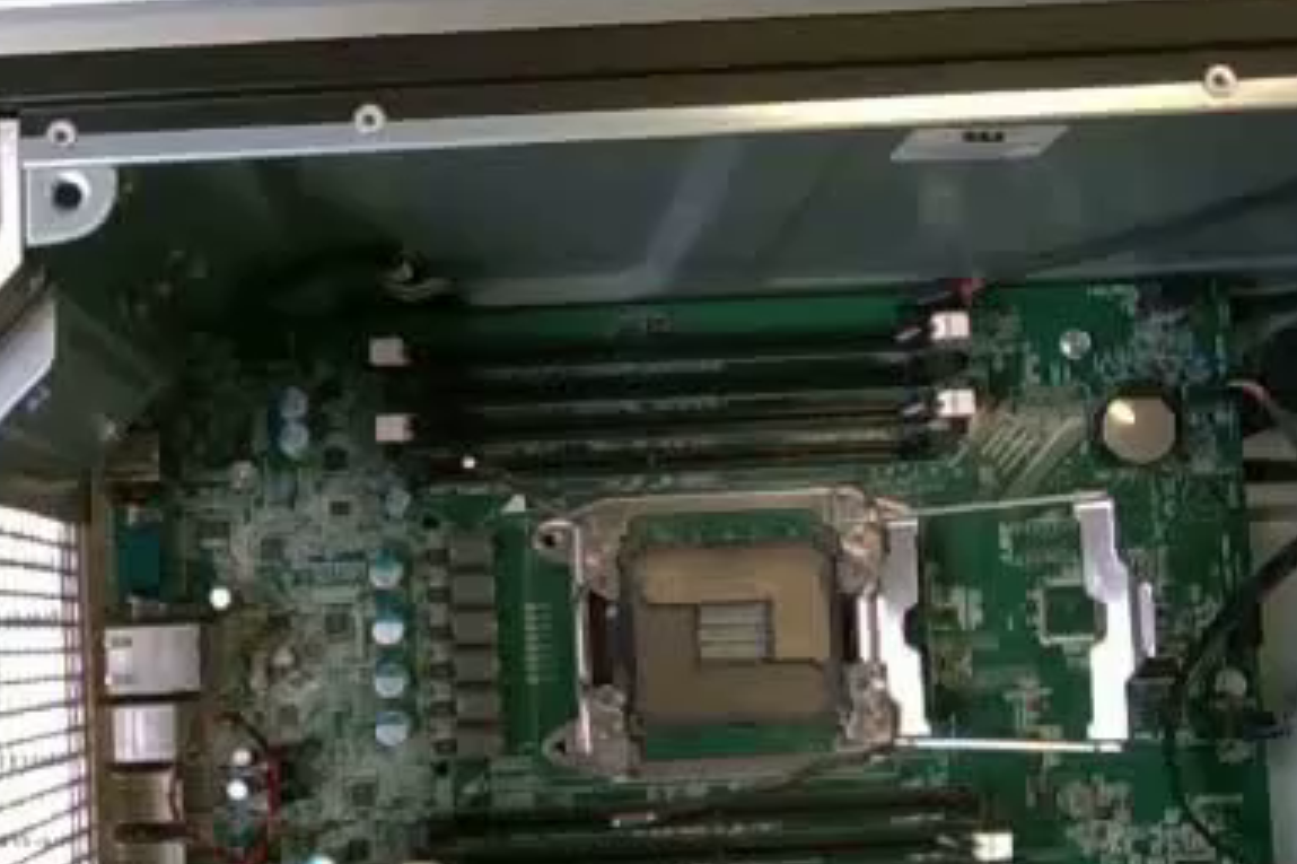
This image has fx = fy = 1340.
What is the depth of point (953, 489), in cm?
35.9
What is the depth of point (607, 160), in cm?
23.0
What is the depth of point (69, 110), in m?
0.21
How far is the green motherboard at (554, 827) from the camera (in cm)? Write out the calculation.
Actual size ~ 25.8 cm
Opposite edges: (200, 851), (1166, 787)
Size in pixels = sqrt((1166 - 200)**2 + (851 - 787)**2) = 968 px
Distance from the camera = focal length * actual size / size in pixels = 1340 * 25.8 / 968 = 35.7 cm
